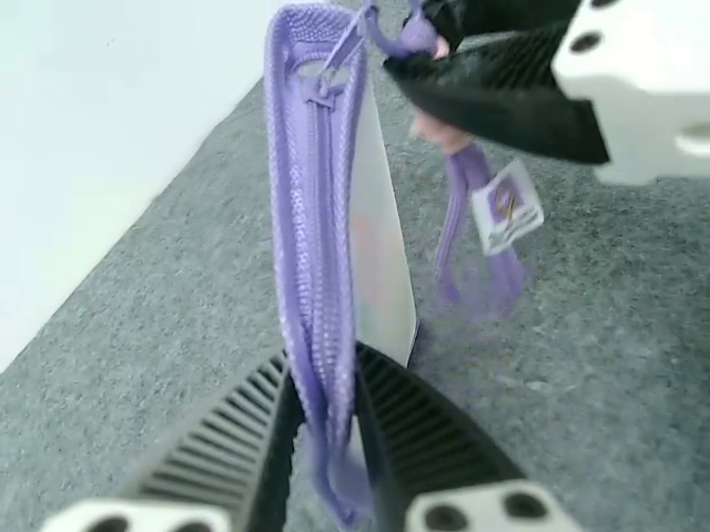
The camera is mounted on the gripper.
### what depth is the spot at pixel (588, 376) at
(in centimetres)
Approximately 26.7 centimetres.

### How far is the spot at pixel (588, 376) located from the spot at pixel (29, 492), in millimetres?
About 385 millimetres, straight-line.

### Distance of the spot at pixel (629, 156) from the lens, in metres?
It's about 0.099 metres away.

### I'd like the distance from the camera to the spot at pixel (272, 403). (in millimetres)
Looks like 98 millimetres.

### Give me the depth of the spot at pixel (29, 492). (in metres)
Roughly 0.360 metres.

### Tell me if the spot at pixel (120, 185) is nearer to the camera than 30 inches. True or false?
true

